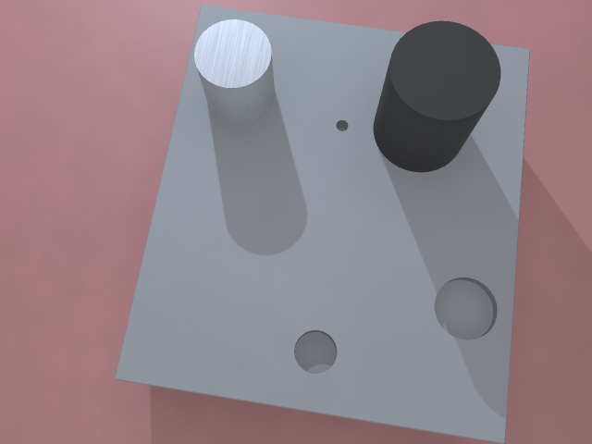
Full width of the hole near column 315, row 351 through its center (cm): 2.0
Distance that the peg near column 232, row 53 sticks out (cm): 3.9
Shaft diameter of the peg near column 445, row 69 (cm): 4.6
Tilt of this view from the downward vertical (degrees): 16
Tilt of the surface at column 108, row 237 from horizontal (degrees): 0
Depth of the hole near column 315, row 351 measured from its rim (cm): 0.8
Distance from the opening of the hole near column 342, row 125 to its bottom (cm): 0.9
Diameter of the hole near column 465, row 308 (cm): 2.9
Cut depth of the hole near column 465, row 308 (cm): 0.7
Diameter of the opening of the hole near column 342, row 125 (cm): 0.6
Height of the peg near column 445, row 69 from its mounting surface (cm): 6.0
